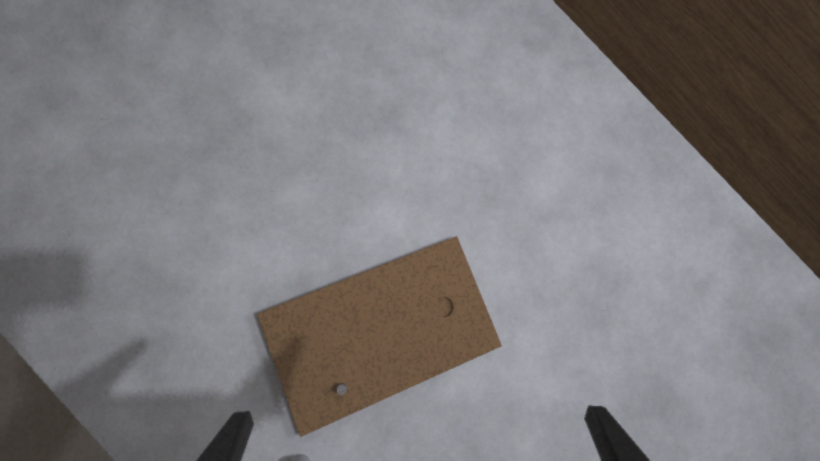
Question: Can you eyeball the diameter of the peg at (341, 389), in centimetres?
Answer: approximately 0.7 centimeters

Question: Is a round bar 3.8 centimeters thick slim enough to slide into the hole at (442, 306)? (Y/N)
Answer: N

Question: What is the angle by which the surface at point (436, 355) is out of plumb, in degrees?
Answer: approximately 90°

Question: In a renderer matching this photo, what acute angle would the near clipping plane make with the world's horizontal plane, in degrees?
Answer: approximately 12°

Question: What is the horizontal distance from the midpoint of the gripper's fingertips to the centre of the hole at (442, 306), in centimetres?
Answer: approximately 6.1 centimeters

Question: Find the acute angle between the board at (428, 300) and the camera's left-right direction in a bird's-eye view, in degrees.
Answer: approximately 22°

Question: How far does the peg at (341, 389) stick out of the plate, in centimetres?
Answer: approximately 0.9 centimeters

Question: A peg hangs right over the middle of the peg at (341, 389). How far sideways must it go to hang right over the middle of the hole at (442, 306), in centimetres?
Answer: approximately 10.1 centimeters

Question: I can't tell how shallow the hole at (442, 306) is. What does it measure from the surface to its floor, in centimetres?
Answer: approximately 0.3 centimeters

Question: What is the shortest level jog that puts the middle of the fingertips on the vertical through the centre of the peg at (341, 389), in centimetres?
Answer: approximately 4.3 centimeters

